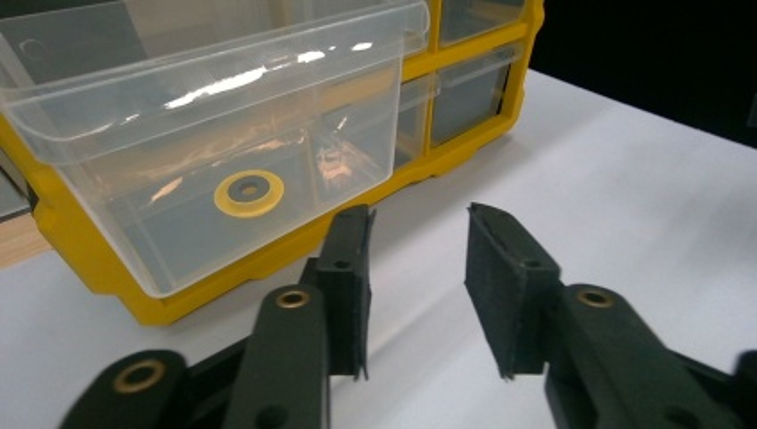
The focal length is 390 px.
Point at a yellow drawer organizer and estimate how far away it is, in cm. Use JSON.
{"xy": [263, 84], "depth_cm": 10.9}
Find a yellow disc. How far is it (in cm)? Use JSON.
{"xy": [249, 195], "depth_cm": 14.0}
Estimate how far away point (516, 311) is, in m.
0.08
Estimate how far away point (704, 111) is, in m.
0.55
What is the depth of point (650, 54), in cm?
57.6
